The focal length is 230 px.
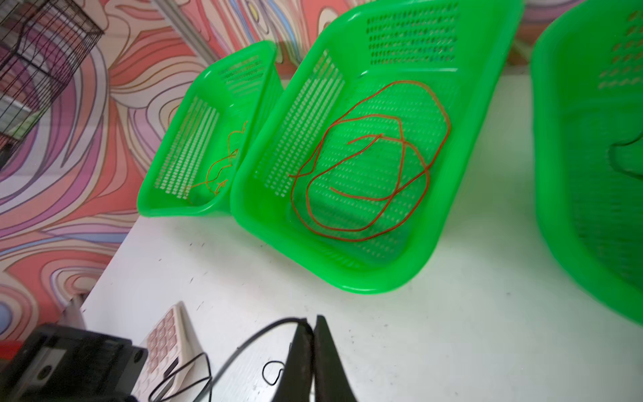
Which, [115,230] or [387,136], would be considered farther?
[115,230]

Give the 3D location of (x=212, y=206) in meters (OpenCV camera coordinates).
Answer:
(-0.148, 0.008, 0.338)

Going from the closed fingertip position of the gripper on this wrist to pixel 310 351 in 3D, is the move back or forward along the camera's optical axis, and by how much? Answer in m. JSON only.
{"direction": "back", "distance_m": 0.023}

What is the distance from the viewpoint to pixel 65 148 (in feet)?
1.738

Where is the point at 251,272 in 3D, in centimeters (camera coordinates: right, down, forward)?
(-9.8, 11.1, 37.4)

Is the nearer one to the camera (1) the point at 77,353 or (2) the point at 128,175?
(1) the point at 77,353

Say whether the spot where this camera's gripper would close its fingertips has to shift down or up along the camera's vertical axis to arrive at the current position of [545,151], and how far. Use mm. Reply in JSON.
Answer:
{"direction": "up", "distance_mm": 87}

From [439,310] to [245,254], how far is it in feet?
0.971

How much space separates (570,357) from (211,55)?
0.905m

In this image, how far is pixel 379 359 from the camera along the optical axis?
24.8cm

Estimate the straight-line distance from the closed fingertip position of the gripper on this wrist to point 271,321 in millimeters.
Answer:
259

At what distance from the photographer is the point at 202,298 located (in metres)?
0.398

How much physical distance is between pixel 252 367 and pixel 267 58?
1.738 feet

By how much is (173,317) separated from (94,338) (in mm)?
276

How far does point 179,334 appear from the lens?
0.363m

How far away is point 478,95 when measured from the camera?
0.222 m

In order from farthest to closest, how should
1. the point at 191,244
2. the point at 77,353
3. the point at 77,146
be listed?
the point at 77,146 > the point at 191,244 > the point at 77,353

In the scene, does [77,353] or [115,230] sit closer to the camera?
[77,353]

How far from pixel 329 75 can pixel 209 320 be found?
44.6 cm

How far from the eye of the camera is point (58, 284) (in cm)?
57.9

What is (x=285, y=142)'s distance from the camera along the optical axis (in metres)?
0.370

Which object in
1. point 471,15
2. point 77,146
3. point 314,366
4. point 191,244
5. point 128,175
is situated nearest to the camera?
point 314,366

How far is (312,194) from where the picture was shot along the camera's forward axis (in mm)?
377

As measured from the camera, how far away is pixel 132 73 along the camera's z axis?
1.919 ft

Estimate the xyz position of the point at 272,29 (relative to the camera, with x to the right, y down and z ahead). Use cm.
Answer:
(-8.6, -36.2, 51.1)

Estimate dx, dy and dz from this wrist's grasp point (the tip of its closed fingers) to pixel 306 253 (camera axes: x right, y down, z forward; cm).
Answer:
(-0.5, 0.1, 13.8)

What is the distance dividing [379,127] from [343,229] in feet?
0.587
